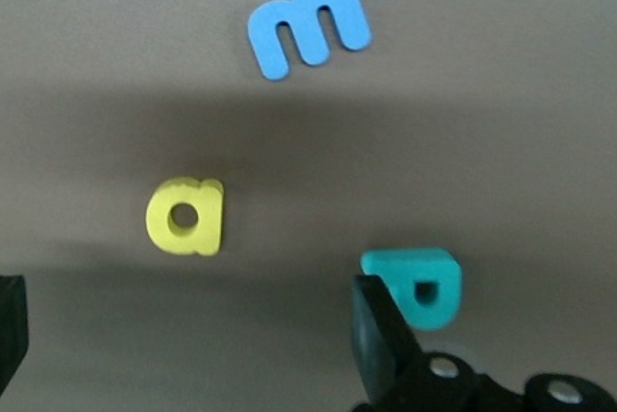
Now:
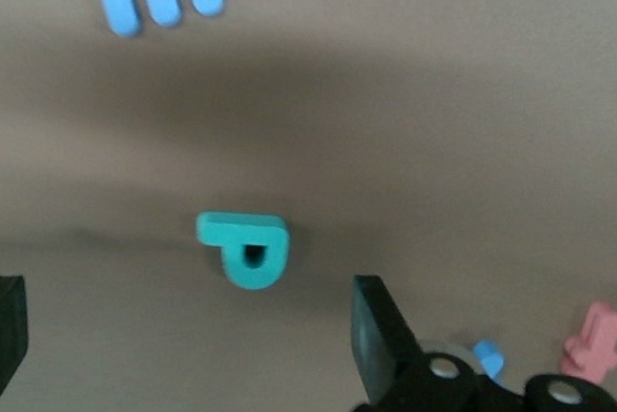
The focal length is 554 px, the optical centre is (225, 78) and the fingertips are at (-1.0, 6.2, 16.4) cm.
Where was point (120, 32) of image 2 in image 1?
[270, 75]
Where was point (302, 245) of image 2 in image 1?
[474, 279]
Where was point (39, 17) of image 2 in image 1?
[188, 71]
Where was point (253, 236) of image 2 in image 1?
[423, 272]
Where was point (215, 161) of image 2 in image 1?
[374, 198]
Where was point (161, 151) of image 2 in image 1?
[317, 193]
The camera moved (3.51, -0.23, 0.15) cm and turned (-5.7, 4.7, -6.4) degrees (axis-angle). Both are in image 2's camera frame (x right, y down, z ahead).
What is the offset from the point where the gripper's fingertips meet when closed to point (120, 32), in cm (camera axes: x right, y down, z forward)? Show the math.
Same point in image 1: (270, 75)
Lens distortion: small
Corrected for the turn = (270, 75) rotated by (5.7, -4.7, 6.4) degrees = (228, 22)
Parallax in x = 228 - 120 = 108 px
Pixels from centre = 228 - 225 = 3 px
Depth = (focal length * move right - pixels from centre * move ahead) / parallax = (554 * 3.51 - 3 * 0.15) / 108 = (1944.54 - 0.45) / 108 = 1944.09 / 108 = 18.0 cm
Right of the camera = (x - centre x) * depth / focal length = (120 - 225) * 18.0 / 554 = -3.4 cm
Down from the camera = (y - centre y) * depth / focal length = (32 - 78) * 18.0 / 554 = -1.5 cm
Offset = (right, down, depth) - fingertips = (-3.4, -1.5, 18.0) - (-1.0, 6.2, 16.4) = (-2.4, -7.7, 1.6) cm
Is that point where the fingertips would close? no
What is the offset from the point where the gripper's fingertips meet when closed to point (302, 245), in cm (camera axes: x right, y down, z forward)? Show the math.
Same point in image 1: (474, 279)
Lens distortion: small
Corrected for the turn = (474, 279) rotated by (5.7, -4.7, 6.4) degrees = (395, 236)
Parallax in x = 395 - 302 = 93 px
Pixels from centre = 395 - 225 = 170 px
Depth = (focal length * move right - pixels from centre * move ahead) / parallax = (554 * 3.51 - 170 * 0.15) / 93 = (1944.54 - 25.5) / 93 = 1919.04 / 93 = 20.6 cm
Right of the camera = (x - centre x) * depth / focal length = (302 - 225) * 20.6 / 554 = 2.9 cm
Down from the camera = (y - centre y) * depth / focal length = (245 - 78) * 20.6 / 554 = 6.2 cm
Offset = (right, down, depth) - fingertips = (2.9, 6.2, 20.6) - (-1.0, 6.2, 16.4) = (3.9, 0.0, 4.2) cm
Is that point where the fingertips would close? no
